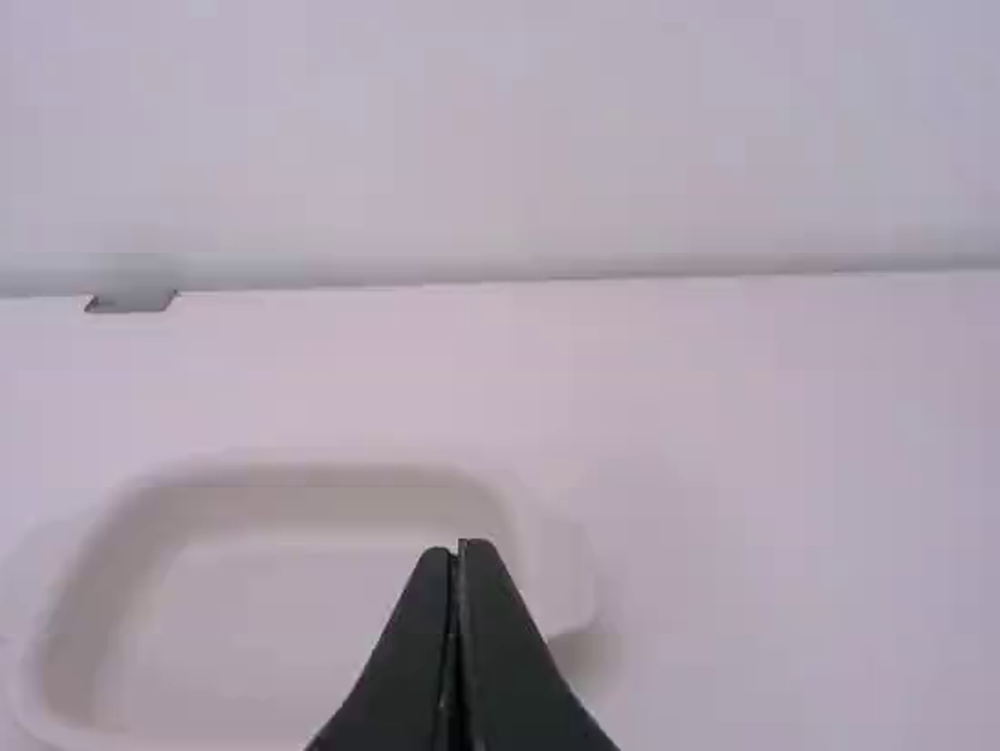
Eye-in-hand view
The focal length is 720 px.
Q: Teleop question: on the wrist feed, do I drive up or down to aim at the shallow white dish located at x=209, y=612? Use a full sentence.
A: In the wrist camera frame, the gripper points at the shallow white dish located at x=209, y=612 by going down.
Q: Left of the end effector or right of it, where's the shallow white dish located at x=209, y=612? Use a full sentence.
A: The shallow white dish located at x=209, y=612 lies to the gripper's left.
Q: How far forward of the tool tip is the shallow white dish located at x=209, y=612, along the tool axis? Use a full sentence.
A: The remaining forward travel before the fingers are even with the shallow white dish located at x=209, y=612 is 6.2in.
